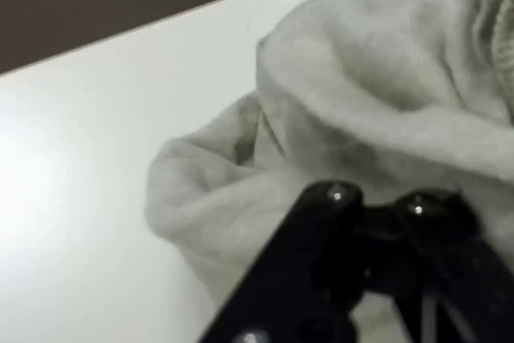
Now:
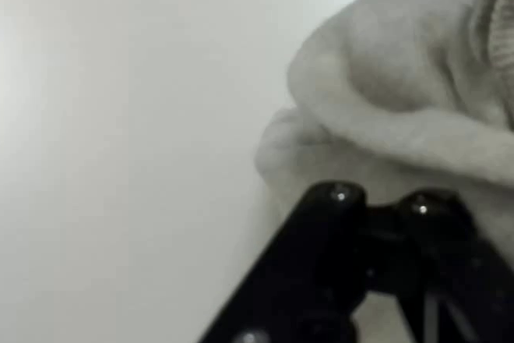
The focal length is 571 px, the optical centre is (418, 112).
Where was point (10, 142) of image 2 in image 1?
[120, 253]
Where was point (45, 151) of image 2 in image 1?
[158, 257]
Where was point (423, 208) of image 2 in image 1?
on the gripper
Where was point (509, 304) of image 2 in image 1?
on the gripper
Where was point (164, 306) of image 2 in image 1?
out of view
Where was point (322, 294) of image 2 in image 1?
on the gripper
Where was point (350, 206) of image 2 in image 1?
on the gripper
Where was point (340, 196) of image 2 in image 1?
on the gripper
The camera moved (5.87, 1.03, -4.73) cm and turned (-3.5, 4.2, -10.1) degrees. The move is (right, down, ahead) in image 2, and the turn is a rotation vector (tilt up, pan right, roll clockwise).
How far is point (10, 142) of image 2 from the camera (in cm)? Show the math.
Same point in image 1: (120, 253)
Lens distortion: small
Without the rotation = (120, 253) rotated by (3.5, -4.2, 10.1) degrees = (50, 162)
Shift in x = 50 - 10 = 40 px
Pixels from centre = 50 - 418 = -368 px
Depth = (focal length * move right - pixels from centre * move ahead) / shift = (571 * 5.87 - (-368) * (-4.73)) / 40 = (3351.77 - 1740.64) / 40 = 1611.13 / 40 = 40.3 cm
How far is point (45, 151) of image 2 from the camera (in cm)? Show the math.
Same point in image 1: (158, 257)
Lens distortion: small
Without the rotation = (158, 257) rotated by (3.5, -4.2, 10.1) degrees = (90, 173)
Shift in x = 90 - 45 = 45 px
Pixels from centre = 90 - 418 = -328 px
Depth = (focal length * move right - pixels from centre * move ahead) / shift = (571 * 5.87 - (-328) * (-4.73)) / 45 = (3351.77 - 1551.44) / 45 = 1800.33 / 45 = 40.0 cm
